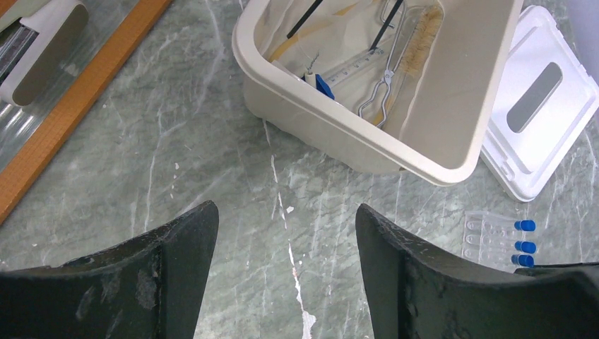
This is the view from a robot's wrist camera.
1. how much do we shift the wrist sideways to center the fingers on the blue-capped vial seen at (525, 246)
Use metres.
right 0.259 m
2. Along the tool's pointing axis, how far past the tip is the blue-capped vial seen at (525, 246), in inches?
about 2.7 in
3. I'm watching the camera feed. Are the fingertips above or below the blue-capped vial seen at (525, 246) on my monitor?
above
